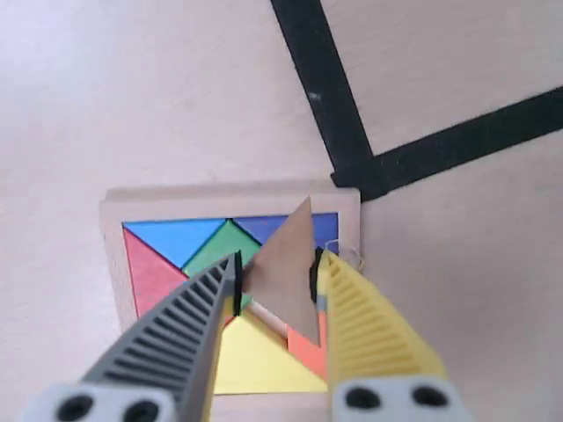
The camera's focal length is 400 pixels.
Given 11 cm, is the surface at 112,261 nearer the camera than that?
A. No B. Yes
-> A
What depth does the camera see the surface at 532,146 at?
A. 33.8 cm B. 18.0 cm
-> B
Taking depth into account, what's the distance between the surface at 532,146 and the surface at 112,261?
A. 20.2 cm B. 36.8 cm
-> A
